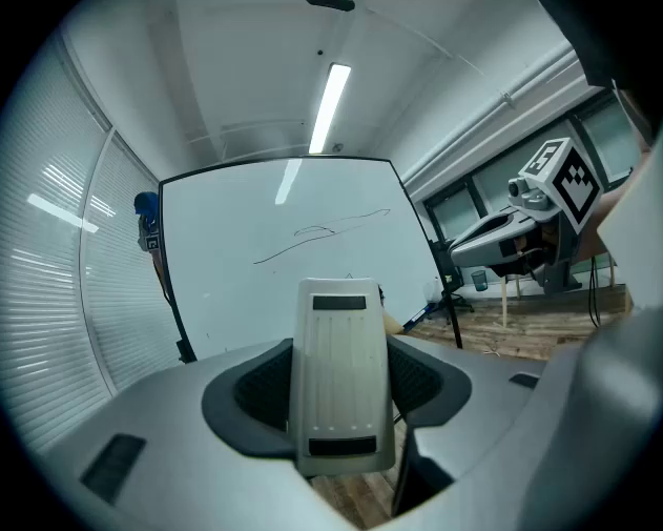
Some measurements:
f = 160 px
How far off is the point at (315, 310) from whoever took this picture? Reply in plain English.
Close to 10.5 centimeters.
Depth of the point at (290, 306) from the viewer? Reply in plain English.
It's roughly 51.4 centimeters from the lens.
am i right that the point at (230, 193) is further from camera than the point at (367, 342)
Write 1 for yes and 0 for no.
1
